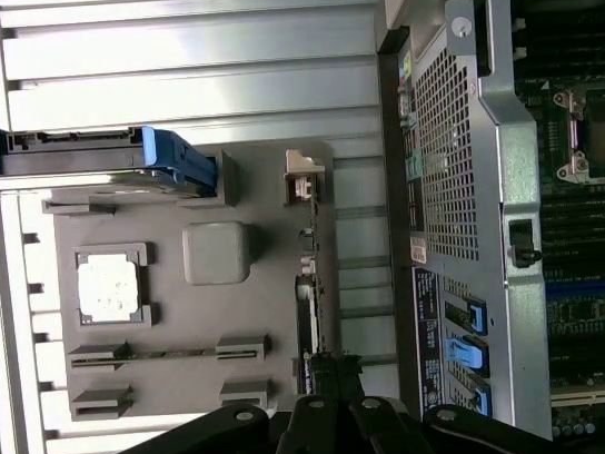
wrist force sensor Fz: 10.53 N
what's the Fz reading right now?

10.53 N

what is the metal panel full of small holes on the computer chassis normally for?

It lets air flow through the chassis to keep the components cool.

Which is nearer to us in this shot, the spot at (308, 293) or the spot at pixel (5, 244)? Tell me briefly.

the spot at (308, 293)

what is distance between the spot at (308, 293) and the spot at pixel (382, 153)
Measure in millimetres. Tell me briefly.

Around 138mm.

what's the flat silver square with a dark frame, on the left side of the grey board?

It looks like a computer processor chip sitting in a holder.

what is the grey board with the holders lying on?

a ridged, silvery metal surface

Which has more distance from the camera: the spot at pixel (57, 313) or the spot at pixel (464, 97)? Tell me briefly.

That would be the spot at pixel (57, 313).

